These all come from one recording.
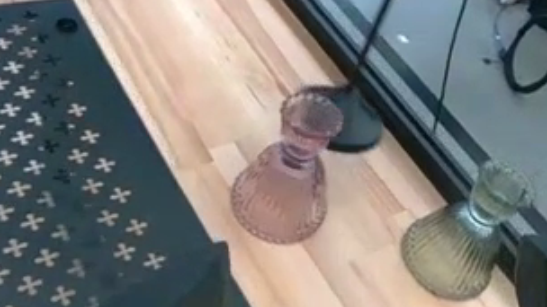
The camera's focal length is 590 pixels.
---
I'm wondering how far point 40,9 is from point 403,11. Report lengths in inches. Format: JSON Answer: {"estimate_in": 82.1}
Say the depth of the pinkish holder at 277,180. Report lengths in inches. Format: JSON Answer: {"estimate_in": 15.4}
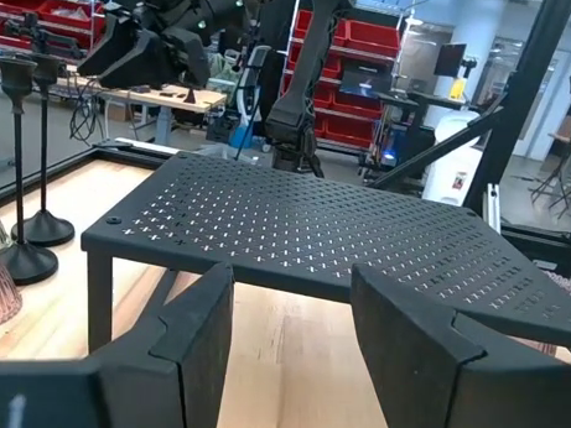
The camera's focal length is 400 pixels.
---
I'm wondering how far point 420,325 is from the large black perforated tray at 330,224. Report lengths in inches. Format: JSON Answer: {"estimate_in": 9.7}
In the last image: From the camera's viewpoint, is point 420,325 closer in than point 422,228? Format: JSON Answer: {"estimate": true}
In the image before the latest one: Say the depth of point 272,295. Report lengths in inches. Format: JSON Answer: {"estimate_in": 14.5}
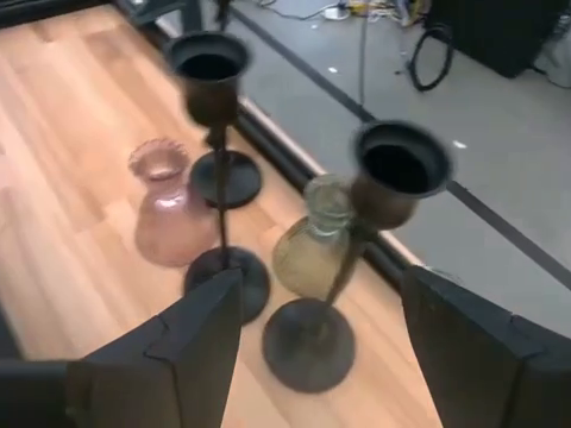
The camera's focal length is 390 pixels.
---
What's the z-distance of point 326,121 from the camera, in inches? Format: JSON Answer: {"estimate_in": 67.1}
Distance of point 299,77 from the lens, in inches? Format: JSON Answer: {"estimate_in": 73.8}
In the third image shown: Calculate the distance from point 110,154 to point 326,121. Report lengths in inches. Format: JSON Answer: {"estimate_in": 55.7}
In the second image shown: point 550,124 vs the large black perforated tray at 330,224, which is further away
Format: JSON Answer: {"estimate": "point 550,124"}
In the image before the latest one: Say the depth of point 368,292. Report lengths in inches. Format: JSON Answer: {"estimate_in": 3.7}
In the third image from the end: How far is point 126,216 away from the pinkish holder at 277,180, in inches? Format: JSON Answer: {"estimate_in": 7.0}
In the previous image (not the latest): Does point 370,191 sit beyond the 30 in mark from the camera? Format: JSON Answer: {"estimate": false}
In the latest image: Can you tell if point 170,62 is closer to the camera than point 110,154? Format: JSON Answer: {"estimate": true}
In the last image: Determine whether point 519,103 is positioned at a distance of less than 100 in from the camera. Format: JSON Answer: {"estimate": true}
